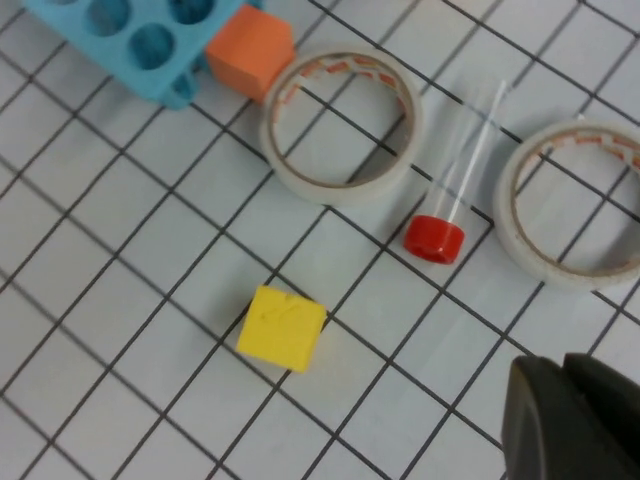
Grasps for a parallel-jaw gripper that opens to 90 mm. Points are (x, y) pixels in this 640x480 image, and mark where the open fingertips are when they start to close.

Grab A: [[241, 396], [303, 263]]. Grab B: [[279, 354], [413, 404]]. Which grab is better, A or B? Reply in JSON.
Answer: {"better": "A", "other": "finger_hits_object"}

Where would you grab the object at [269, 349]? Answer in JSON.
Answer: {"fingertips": [[235, 315], [339, 352]]}

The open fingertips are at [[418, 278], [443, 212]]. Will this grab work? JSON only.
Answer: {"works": true}

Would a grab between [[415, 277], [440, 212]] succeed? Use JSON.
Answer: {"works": true}

